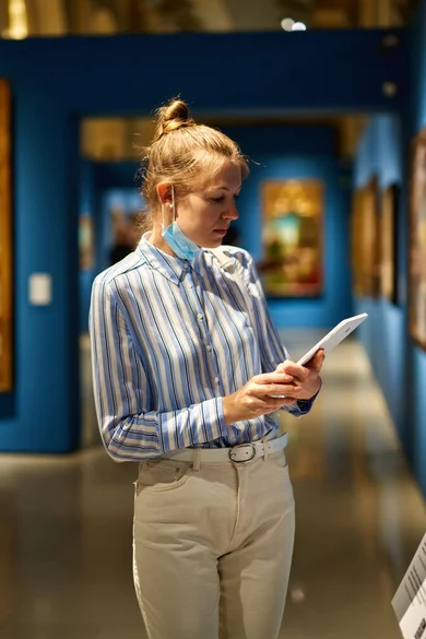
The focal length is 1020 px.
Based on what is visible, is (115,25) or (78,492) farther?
(115,25)

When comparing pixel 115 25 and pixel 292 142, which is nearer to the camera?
pixel 115 25

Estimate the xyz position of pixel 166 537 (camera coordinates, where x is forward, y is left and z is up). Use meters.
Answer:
(2.21, 0.10, -0.47)

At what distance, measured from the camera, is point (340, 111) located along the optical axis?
27.2 feet

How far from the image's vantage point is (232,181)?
7.34ft

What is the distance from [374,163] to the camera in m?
13.0

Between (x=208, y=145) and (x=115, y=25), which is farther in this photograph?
(x=115, y=25)

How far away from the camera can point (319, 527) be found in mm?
6028

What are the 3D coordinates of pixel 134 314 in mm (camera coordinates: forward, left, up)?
(2240, 171, 12)

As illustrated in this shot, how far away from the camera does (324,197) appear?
2134 cm

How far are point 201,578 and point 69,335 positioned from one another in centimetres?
626

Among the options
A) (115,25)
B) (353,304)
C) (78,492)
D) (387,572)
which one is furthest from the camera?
(353,304)

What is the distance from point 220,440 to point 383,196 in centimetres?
893

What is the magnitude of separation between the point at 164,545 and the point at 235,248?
731 millimetres

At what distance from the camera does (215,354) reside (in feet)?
7.41

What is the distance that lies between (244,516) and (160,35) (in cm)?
651

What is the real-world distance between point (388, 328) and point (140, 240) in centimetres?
847

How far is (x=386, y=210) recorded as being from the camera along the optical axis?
10.2 m

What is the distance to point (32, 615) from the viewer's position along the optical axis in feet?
14.8

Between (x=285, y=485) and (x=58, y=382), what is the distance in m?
6.14

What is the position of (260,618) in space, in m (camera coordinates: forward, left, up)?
(2.27, -0.11, -0.66)

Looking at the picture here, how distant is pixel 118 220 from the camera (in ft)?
78.4

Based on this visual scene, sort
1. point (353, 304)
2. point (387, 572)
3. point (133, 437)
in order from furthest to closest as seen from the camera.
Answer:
point (353, 304)
point (387, 572)
point (133, 437)
